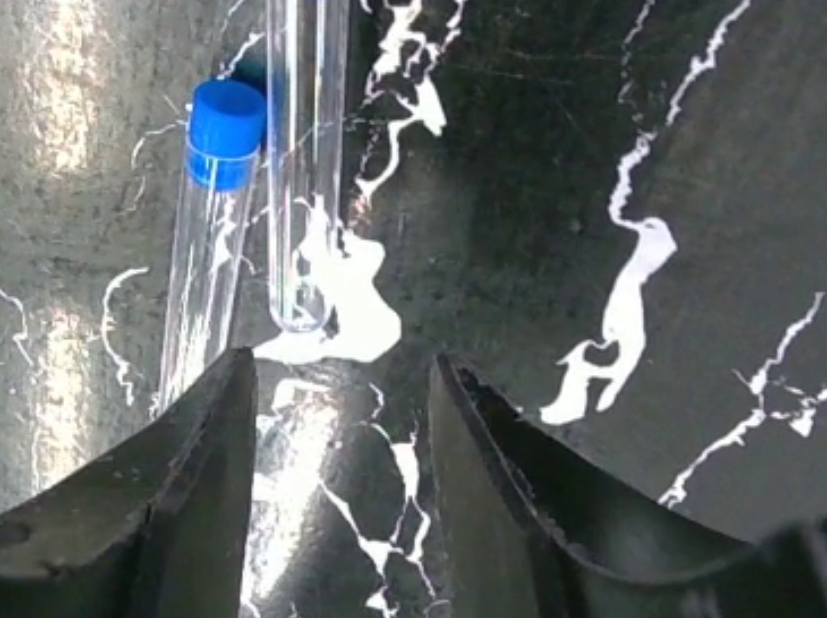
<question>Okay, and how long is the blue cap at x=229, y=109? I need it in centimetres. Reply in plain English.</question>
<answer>1.9 cm, roughly.</answer>
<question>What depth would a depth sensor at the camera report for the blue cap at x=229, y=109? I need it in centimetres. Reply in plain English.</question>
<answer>Looks like 14.6 cm.</answer>
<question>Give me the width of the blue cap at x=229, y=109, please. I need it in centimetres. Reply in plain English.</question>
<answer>1.2 cm or so.</answer>
